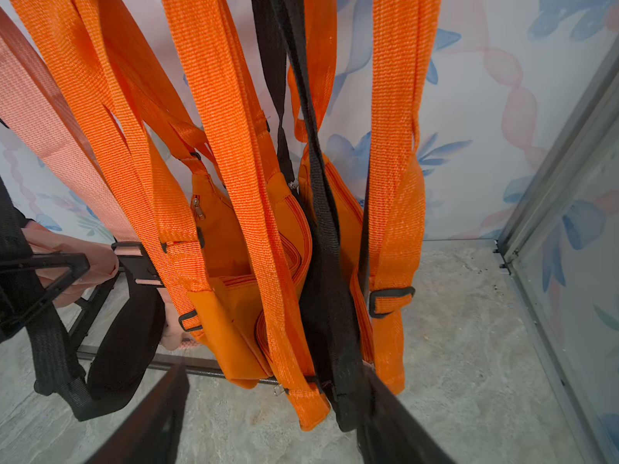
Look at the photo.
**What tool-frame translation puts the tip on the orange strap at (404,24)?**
Measured from the fingertips in the gripper frame, the orange strap at (404,24) lies 55 millimetres right, 112 millimetres up and 74 millimetres forward.

